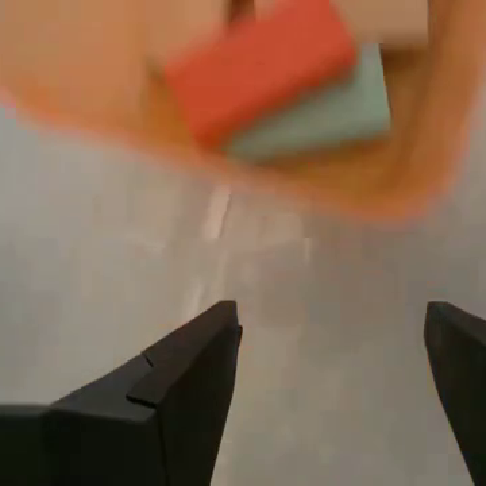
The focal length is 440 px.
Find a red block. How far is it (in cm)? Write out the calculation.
Pixel: (289, 49)
Edge pixels: (180, 109), (340, 21)
Span in the image = √((340 - 180)² + (109 - 21)²) = 183 px
Real span ≈ 5.8 cm
Distance = focal length · real span / span in the image = 440 · 5.8 / 183 = 13.9 cm
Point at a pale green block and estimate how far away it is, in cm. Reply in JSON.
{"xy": [339, 116], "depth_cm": 14.8}
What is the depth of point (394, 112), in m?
0.155
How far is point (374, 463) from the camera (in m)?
0.175
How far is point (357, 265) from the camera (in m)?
0.172
